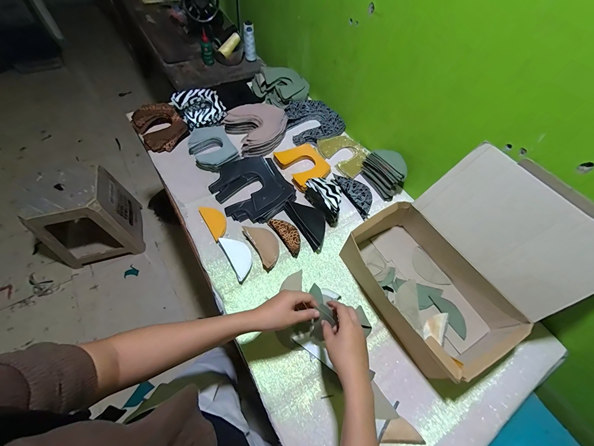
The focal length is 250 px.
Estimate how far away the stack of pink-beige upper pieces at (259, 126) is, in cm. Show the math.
Edge pixels: (222, 123), (287, 123)
Actual size ≈ 20.7 cm
Size in the image = 287 − 222 = 65 px
Depth = focal length × actual size / size in the image = 250 × 20.7 / 65 = 79.6 cm
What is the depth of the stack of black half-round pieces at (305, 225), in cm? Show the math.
Edge pixels: (286, 201), (320, 249)
Actual size ≈ 15.3 cm
Size in the image = √((320 − 286)² + (249 − 201)²) = 59 px
Depth = focal length × actual size / size in the image = 250 × 15.3 / 59 = 64.8 cm
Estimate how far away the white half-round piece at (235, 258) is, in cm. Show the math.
Edge pixels: (219, 237), (243, 281)
Actual size ≈ 12.0 cm
Size in the image = √((243 − 219)² + (281 − 237)²) = 50 px
Depth = focal length × actual size / size in the image = 250 × 12.0 / 50 = 60.0 cm
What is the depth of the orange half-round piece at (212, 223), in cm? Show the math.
Edge pixels: (199, 207), (218, 241)
Actual size ≈ 9.9 cm
Size in the image = √((218 − 199)² + (241 − 207)²) = 39 px
Depth = focal length × actual size / size in the image = 250 × 9.9 / 39 = 63.5 cm
